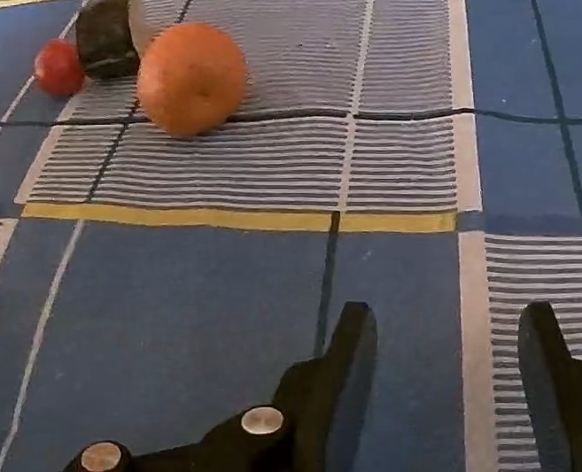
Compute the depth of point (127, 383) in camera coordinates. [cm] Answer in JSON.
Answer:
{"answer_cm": 14.8}
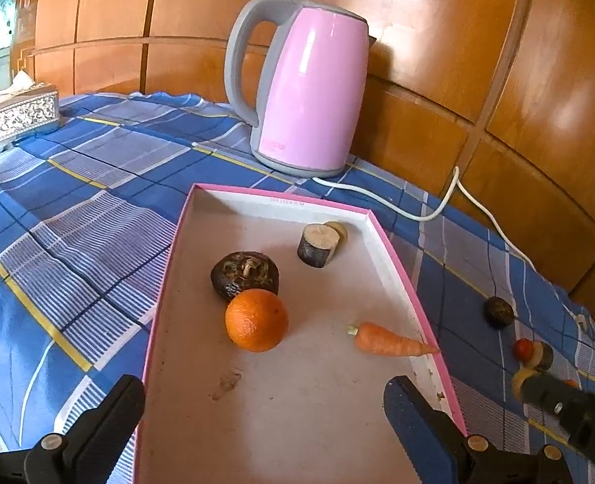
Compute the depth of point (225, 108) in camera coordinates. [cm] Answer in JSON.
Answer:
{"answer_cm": 59.1}
